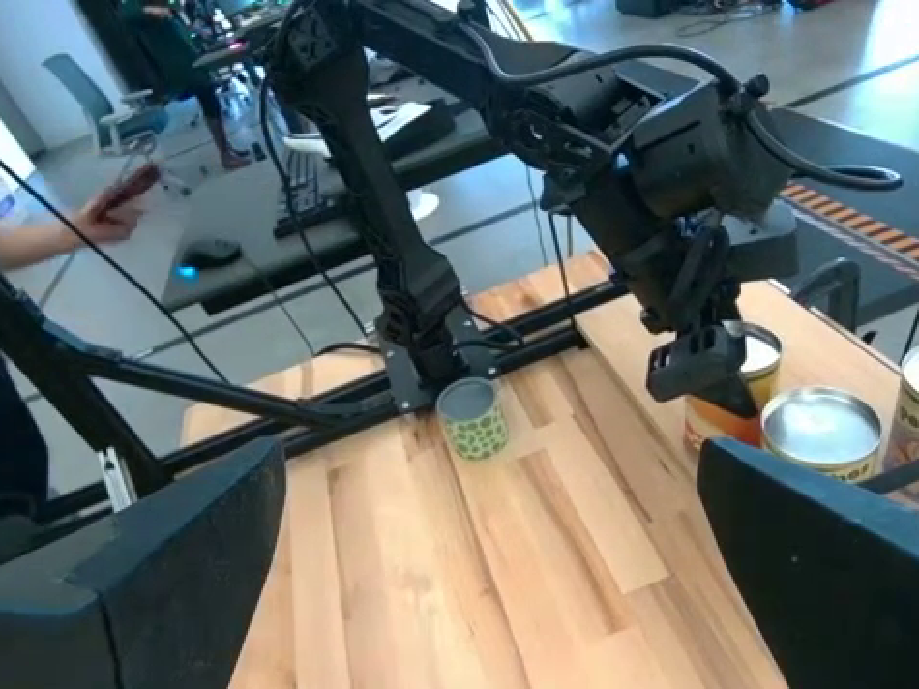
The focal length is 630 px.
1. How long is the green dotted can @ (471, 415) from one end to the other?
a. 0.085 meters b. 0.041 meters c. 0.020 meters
a
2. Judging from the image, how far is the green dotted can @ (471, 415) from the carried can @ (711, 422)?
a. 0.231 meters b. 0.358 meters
a
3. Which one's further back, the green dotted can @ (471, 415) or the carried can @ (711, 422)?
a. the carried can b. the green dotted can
b
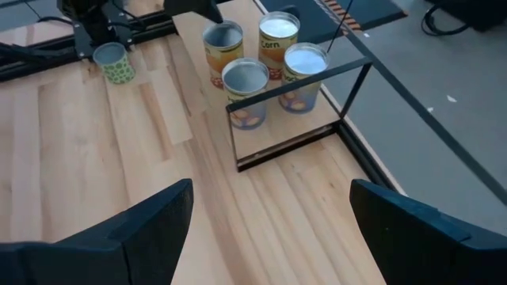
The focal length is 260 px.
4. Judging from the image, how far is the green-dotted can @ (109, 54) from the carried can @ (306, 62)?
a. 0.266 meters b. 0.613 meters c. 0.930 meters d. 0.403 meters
d
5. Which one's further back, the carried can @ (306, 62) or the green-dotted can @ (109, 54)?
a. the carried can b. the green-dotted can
b
